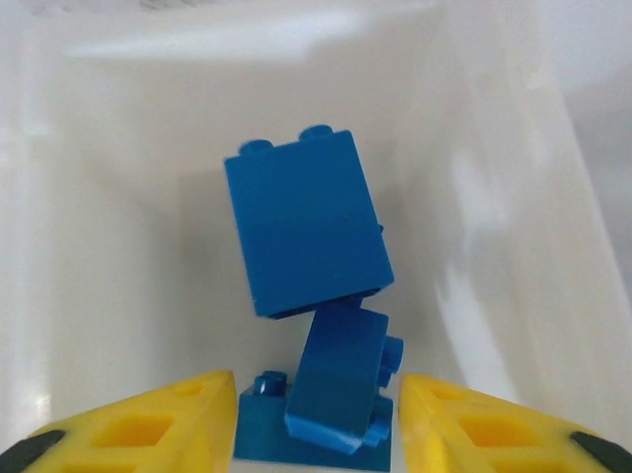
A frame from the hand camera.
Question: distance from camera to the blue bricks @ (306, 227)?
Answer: Its depth is about 9.2 cm.

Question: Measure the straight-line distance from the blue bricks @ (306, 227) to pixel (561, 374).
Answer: approx 6.1 cm

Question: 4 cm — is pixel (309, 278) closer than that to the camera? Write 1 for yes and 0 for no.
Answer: 0

